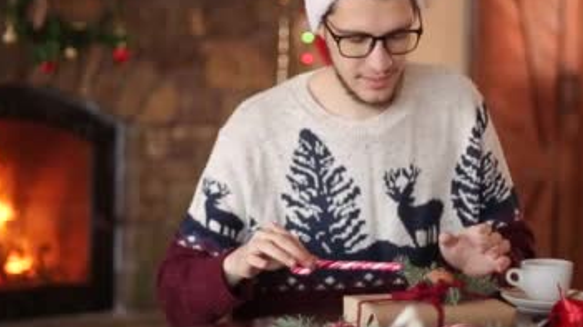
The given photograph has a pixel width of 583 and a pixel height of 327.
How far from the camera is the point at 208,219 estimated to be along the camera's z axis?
2.03 metres

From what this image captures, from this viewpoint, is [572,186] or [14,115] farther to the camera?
[572,186]

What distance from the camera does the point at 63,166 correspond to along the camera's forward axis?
3508mm

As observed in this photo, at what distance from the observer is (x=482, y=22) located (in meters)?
4.49

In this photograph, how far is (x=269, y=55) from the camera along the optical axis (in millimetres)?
3691

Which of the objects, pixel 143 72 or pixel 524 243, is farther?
pixel 143 72

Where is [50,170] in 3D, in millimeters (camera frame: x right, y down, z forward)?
(-702, 19, 3487)

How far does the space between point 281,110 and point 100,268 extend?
157 centimetres

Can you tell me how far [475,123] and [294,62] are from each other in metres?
1.53

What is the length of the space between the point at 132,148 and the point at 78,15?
434mm

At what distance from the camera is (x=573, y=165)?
494cm

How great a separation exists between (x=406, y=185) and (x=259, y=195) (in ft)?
0.90

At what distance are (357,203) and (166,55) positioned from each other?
1.52 metres

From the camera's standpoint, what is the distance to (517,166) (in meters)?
4.73

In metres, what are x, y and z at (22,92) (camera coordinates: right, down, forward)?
(-0.76, -0.20, 3.39)

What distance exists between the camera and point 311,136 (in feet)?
7.03

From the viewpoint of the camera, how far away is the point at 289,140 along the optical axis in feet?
7.02

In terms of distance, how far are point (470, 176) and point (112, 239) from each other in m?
1.63

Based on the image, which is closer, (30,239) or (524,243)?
(524,243)

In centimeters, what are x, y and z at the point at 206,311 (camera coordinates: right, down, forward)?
(-13, 23, 185)

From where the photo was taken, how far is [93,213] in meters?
3.55

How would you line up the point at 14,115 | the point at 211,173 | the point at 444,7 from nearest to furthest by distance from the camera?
1. the point at 211,173
2. the point at 14,115
3. the point at 444,7

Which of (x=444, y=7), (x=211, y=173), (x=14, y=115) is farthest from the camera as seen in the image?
(x=444, y=7)
